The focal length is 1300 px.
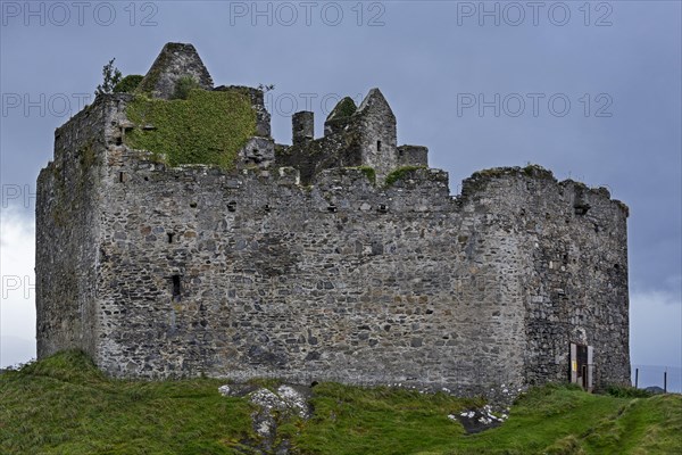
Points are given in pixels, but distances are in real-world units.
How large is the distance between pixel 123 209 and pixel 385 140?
430 inches

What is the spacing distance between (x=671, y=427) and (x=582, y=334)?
874cm

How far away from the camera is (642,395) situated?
43.0 m

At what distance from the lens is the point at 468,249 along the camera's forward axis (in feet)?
132

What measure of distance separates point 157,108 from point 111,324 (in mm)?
7180

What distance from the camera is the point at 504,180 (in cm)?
4109

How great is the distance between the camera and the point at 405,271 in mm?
40031

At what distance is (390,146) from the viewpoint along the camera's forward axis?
46719mm

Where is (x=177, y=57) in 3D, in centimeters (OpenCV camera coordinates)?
(-551, -574, 4384)

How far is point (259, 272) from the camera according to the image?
39844mm

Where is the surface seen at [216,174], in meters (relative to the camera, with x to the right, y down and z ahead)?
(-3.85, -1.63, 40.09)

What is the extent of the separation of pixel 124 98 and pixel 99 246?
4.78 m

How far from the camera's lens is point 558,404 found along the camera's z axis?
3853 cm

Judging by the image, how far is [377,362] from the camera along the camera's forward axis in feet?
130

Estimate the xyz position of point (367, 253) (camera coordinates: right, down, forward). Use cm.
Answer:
(82, 79, 4006)

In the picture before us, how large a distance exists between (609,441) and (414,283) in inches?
326

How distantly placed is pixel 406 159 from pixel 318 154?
3.52 meters

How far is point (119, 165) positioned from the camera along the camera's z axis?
1586 inches
